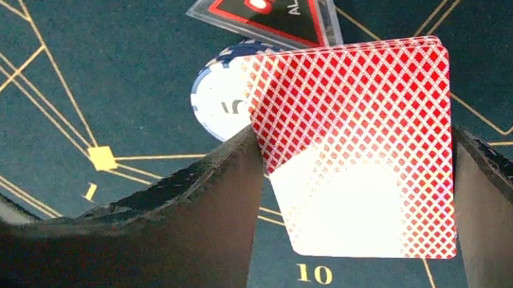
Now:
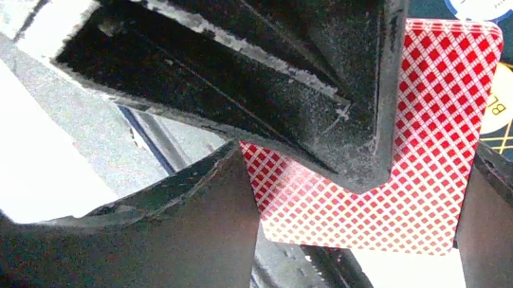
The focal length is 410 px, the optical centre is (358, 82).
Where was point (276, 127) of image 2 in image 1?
moved
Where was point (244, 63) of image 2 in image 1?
out of view
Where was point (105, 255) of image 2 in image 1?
on the gripper
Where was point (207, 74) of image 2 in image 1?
out of view
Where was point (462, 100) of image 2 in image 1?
moved
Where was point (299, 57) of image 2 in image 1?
out of view
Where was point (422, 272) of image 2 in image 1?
out of view
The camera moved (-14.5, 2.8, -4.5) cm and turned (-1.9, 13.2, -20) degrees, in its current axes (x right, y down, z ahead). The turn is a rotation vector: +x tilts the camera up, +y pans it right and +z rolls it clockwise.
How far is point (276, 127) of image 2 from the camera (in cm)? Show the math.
Match in image 1: it moved, so can't triangulate
Depth ≈ 8.3 cm
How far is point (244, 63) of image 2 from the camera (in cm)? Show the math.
Match in image 1: out of view, so can't triangulate
Depth ≈ 7.5 cm
